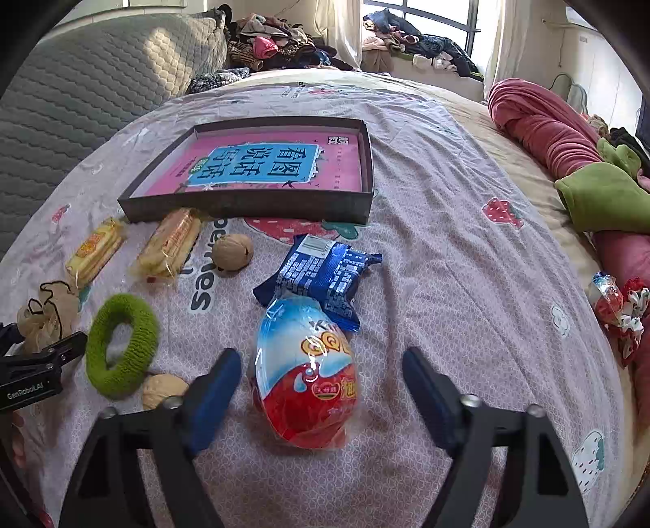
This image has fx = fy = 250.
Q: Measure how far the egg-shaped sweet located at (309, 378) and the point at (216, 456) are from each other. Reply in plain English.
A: That's roughly 0.08 m.
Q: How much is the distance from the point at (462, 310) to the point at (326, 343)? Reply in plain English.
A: Around 0.12 m, point to point.
